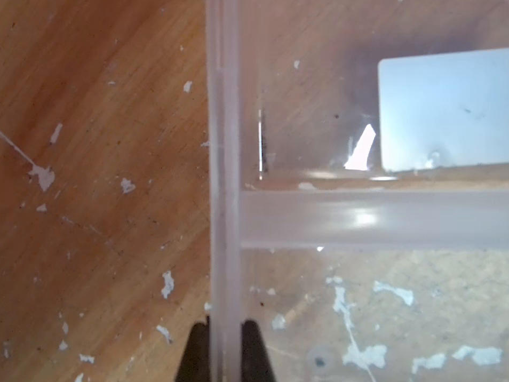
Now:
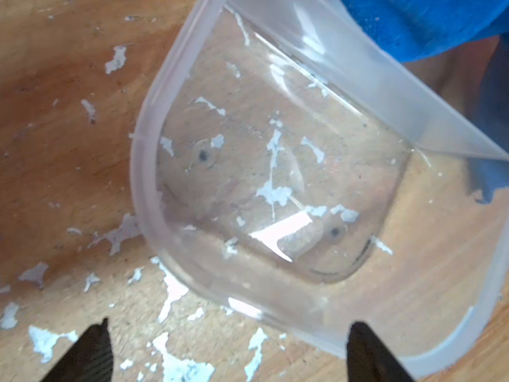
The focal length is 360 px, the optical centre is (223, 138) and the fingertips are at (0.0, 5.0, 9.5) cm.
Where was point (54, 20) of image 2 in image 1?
[117, 274]
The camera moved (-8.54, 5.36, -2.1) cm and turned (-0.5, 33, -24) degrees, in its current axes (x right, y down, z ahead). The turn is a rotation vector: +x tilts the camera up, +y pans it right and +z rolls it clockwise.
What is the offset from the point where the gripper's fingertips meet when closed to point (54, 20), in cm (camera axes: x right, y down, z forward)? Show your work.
Match in image 1: (117, 274)
Lens distortion: small
Without the rotation = (117, 274) rotated by (0.5, -33, 24) degrees = (-278, 199)
Disparity in x = -278 - 54 = -332 px
Pixels from centre = -278 - 223 = -501 px
Depth = (focal length · move right - pixels from centre · move ahead) / disparity = (360 · (-8.54) - (-501) · (-2.1)) / (-332) = (-3074.4 - 1052.1) / (-332) = -4126.5 / (-332) = 12.4 cm
Right of the camera ≈ -5.9 cm
Down from the camera ≈ -3.8 cm
From the fingertips = (right, down, depth) - fingertips = (-5.9, -3.8, 12.4) - (0.0, 5.0, 9.5) = (-5.9, -8.8, 2.9) cm
Would the fingertips close on that exact spot? no
